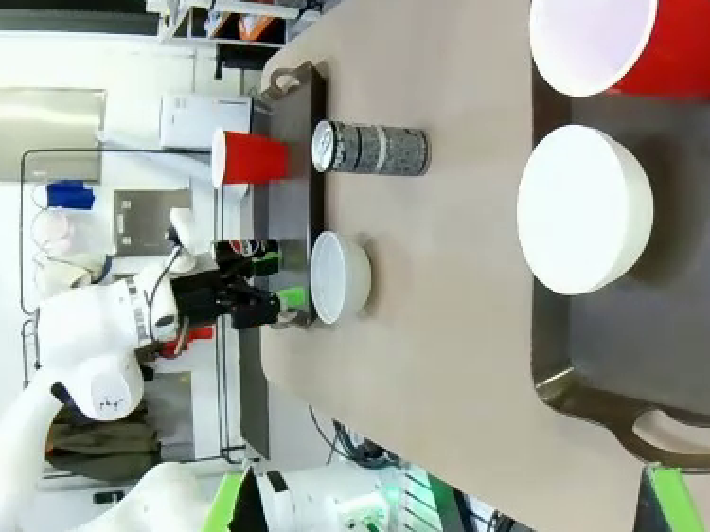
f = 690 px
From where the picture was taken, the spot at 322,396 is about 1.02 meters away.
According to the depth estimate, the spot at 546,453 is 0.55 meters from the camera.
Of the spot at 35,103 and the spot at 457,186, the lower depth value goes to the spot at 457,186.
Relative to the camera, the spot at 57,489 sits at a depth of 4.09 meters.
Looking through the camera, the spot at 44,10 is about 4.25 meters away.
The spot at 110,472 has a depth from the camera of 4.10 meters.
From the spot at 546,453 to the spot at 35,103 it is 4.52 meters.
